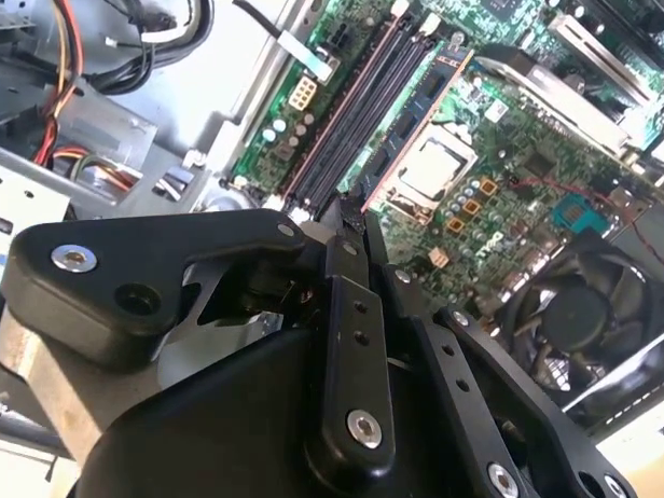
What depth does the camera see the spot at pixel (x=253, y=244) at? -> 9.8 centimeters.
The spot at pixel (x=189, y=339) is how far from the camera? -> 9.1 centimeters.
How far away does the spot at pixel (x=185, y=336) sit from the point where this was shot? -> 9.1 centimeters.
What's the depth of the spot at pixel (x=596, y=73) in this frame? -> 27.3 centimeters.
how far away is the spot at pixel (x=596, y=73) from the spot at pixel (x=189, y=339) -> 30.3 centimeters.
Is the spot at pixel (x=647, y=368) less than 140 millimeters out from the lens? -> Nope.
